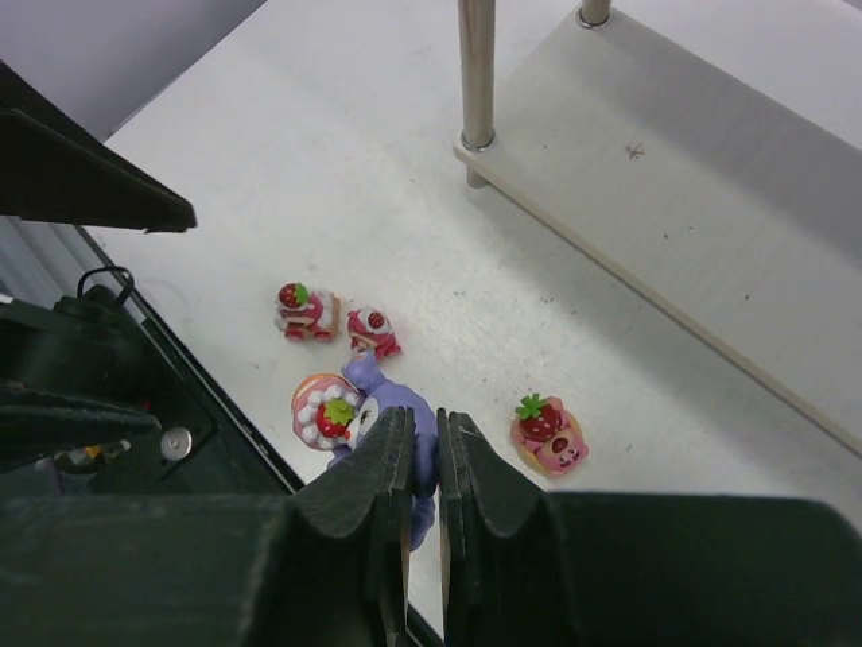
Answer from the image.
1. Suppose I flip the picture like a mirror. Where does the small cake seen at column 546, row 432 land relative to the purple bunny seen at column 381, row 391: left or right?
Left.
2. Suppose a bug flipped the camera feed horizontally. Would the small cake seen at column 546, row 432 then show up to the right or left of the purple bunny seen at column 381, row 391?
Left.
3. With fake shallow focus locked on the nearest part of the scene, which of the small cake seen at column 546, row 432 or the purple bunny seen at column 381, row 391 would look crisper?
The purple bunny.
